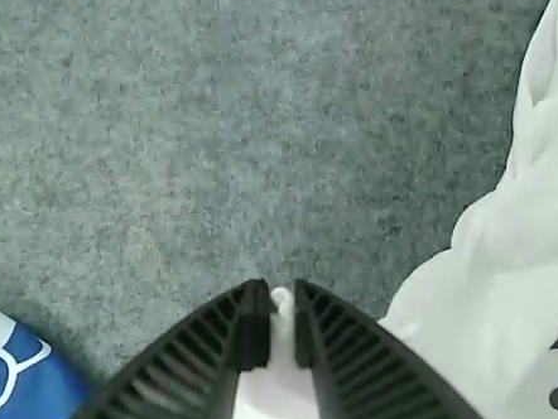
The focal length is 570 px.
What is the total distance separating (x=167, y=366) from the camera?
0.335 feet

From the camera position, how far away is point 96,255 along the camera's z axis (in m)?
0.258

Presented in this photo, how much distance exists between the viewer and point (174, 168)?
10.24 inches

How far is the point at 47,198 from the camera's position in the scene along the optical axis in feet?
0.867

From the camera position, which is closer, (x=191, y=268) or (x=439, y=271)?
(x=439, y=271)

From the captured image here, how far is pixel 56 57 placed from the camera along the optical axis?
0.275 meters

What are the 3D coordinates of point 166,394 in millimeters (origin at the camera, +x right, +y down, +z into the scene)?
(-19, 30, 96)

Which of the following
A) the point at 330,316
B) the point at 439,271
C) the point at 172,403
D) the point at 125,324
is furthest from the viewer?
the point at 125,324

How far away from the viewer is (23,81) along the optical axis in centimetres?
27.4

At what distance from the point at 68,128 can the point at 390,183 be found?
15.0 centimetres

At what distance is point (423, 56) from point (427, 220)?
0.249 ft

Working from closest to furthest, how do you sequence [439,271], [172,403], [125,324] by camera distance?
[172,403] < [439,271] < [125,324]

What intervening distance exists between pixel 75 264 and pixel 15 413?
63 millimetres

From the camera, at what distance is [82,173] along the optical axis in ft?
0.867

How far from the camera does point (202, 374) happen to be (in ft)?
0.332

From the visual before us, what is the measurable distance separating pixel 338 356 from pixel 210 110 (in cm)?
17.8

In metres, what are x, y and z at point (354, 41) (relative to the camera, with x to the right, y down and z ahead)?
(0.035, -0.078, 0.261)

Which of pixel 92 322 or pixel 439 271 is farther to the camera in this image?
pixel 92 322

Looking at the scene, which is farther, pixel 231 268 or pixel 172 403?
pixel 231 268

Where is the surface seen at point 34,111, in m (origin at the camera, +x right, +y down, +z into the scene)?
(-0.113, -0.045, 0.271)

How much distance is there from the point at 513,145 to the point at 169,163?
0.152 m

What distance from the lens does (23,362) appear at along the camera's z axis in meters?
0.234

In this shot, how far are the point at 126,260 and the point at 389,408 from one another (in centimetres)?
18.6
